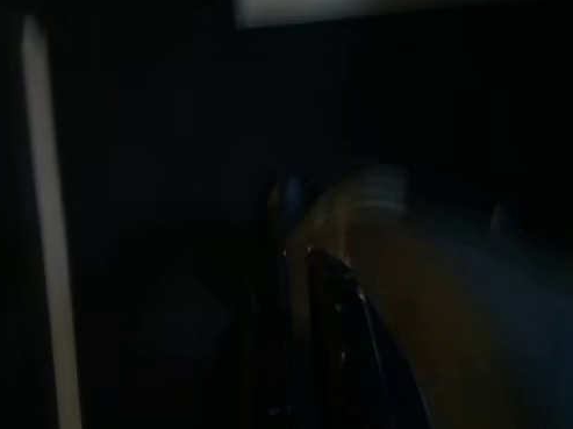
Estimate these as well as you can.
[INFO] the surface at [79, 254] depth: 599 millimetres.
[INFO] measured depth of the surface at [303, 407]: 74 millimetres.
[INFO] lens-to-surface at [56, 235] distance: 594 millimetres.
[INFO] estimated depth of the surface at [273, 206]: 627 millimetres.
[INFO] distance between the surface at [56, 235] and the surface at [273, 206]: 281 millimetres.
